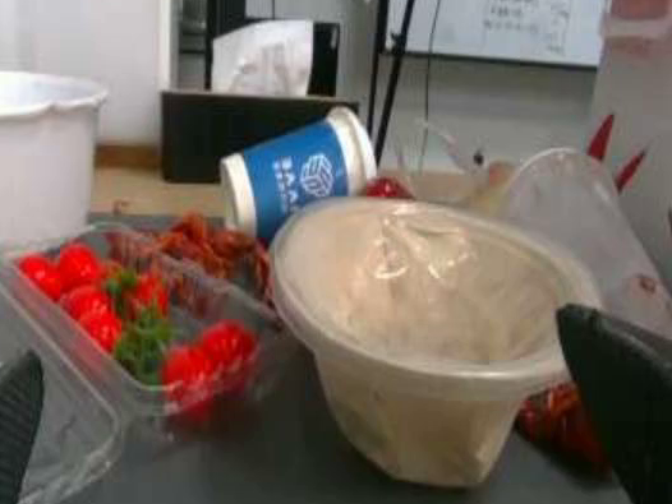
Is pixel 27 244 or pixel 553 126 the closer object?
pixel 27 244

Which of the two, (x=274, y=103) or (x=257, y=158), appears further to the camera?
(x=274, y=103)

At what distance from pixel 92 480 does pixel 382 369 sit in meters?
0.128

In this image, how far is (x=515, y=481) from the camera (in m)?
0.287

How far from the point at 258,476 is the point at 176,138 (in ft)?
1.521

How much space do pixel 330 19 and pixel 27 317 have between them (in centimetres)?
253.7

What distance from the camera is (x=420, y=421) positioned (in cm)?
24.3

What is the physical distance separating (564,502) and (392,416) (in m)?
0.090

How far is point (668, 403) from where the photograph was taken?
9.7 centimetres

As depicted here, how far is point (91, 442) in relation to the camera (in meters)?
0.238

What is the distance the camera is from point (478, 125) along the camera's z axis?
122.79 inches

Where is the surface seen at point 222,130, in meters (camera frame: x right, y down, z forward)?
(-0.125, -0.100, 0.685)

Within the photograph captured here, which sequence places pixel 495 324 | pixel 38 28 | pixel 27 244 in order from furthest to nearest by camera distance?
pixel 38 28 → pixel 27 244 → pixel 495 324

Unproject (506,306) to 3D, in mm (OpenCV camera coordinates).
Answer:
(83, 21, 321)

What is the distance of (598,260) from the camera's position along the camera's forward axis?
1.242 ft

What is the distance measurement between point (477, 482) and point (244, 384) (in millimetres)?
107

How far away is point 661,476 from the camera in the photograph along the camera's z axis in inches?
3.91

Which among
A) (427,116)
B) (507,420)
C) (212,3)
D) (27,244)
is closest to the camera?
(507,420)

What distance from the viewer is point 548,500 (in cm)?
27.9

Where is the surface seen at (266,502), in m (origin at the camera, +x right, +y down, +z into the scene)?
(-0.028, 0.078, 0.251)

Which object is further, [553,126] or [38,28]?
[553,126]

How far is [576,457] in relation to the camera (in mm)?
308

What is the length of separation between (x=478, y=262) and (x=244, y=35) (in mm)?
461
